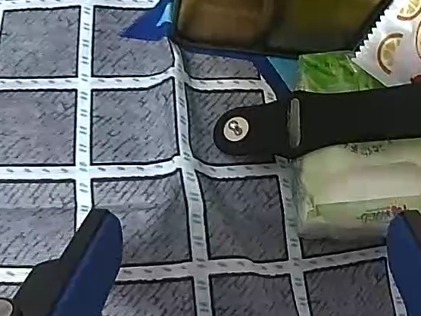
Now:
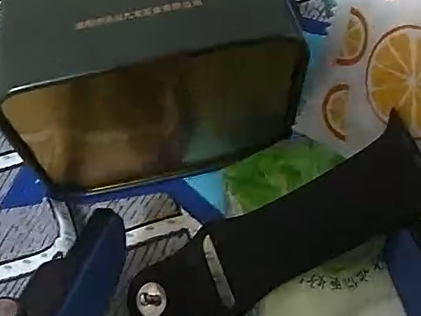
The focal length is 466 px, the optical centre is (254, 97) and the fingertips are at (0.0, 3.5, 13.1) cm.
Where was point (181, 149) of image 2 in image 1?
[266, 35]
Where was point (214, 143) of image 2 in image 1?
[293, 39]
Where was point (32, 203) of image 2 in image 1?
[150, 39]
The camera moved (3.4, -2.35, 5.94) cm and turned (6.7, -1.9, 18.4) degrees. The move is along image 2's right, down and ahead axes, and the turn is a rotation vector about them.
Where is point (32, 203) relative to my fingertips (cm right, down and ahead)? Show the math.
In image 1: (150, 39)
Lens distortion: too large to triangulate
Estimated depth ≈ 14.0 cm
Right of the camera ≈ -7.4 cm
Down from the camera ≈ 3.5 cm
Offset = (right, down, depth) - fingertips = (-7.4, 3.5, 14.0) - (0.0, 3.5, 13.1) = (-7.4, 0.0, 0.9) cm
Between the fingers? no
